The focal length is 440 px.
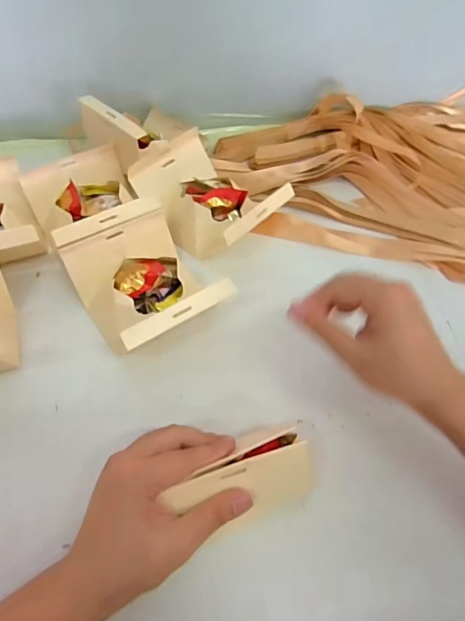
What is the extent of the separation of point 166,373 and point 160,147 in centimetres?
30.4

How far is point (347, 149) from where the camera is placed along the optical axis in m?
0.656

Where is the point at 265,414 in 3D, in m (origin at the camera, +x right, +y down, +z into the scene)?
(0.034, 0.104, 0.437)

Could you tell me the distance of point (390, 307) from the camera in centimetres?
34.5

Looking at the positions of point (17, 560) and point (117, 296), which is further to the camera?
point (117, 296)

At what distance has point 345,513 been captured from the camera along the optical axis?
399mm

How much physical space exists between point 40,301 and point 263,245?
27.7 cm

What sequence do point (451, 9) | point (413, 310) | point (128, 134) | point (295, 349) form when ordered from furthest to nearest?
point (451, 9) > point (128, 134) > point (295, 349) > point (413, 310)

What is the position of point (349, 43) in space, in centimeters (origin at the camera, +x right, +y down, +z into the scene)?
(25.4, -58.2, 94.9)

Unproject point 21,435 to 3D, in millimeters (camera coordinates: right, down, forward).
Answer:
(-200, 118, 413)

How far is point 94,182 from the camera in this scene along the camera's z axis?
1.908ft

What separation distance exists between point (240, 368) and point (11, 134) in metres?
0.528

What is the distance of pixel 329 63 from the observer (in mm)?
975

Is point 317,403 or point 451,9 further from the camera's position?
point 451,9

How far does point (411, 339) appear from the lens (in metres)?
0.339

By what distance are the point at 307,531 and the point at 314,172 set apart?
472mm

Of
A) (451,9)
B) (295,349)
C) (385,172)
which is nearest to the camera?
(295,349)

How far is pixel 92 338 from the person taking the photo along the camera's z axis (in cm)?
48.4

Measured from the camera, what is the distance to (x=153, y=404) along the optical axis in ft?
1.458

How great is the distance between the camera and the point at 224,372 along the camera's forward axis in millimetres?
461

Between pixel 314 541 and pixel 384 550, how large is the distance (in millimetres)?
61

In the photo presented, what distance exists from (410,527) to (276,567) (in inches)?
4.96

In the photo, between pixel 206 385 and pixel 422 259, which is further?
pixel 422 259
